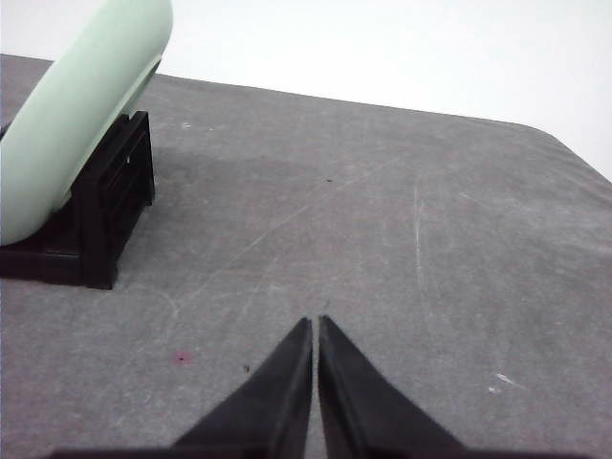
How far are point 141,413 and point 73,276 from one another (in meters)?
0.11

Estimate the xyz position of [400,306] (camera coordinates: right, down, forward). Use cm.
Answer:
(6.0, 5.5, 30.4)

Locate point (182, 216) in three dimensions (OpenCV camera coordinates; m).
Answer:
(-0.110, -0.010, 0.360)

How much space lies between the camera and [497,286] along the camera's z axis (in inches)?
13.36

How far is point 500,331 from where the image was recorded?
0.977ft

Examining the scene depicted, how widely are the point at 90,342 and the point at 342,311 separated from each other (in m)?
0.15

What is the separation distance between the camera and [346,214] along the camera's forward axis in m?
0.40

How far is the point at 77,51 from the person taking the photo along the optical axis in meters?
0.19

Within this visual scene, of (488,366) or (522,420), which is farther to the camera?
(488,366)

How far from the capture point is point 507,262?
368mm

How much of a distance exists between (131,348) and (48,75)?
0.15 m

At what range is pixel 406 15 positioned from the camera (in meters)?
0.61

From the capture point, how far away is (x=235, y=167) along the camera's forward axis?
0.45 metres

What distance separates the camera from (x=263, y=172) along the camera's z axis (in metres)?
0.44

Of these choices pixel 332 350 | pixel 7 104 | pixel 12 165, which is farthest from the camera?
pixel 7 104

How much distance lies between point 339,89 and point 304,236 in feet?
1.27

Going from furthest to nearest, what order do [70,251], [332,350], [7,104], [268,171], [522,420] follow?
[7,104] → [268,171] → [70,251] → [522,420] → [332,350]

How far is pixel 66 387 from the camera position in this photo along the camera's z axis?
0.22m

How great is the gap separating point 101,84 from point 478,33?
0.57 meters

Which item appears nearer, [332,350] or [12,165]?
[332,350]

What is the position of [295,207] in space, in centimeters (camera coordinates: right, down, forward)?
(-1.7, -1.9, 39.6)

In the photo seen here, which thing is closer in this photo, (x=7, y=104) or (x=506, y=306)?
(x=506, y=306)
